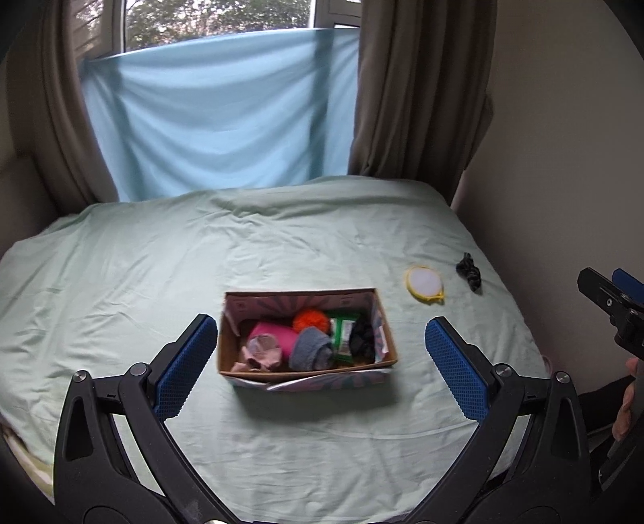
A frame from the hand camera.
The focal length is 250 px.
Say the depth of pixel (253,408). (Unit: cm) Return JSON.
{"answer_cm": 39.0}
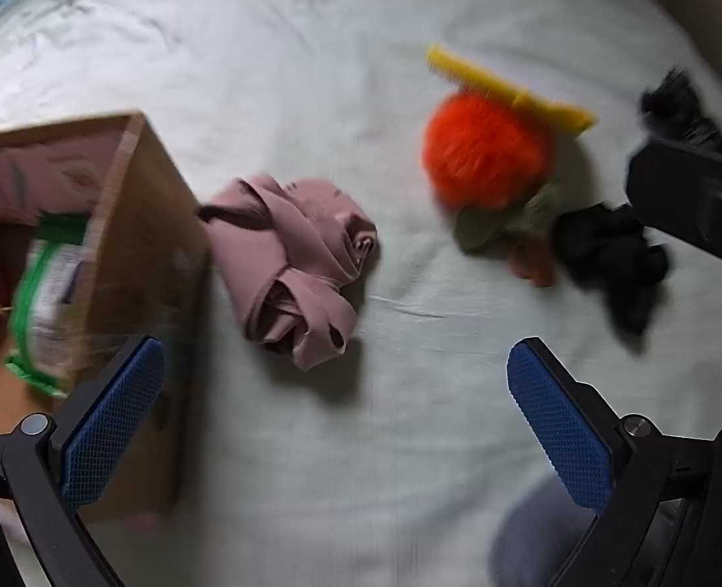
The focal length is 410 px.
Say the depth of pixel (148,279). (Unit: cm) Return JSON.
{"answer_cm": 16.1}
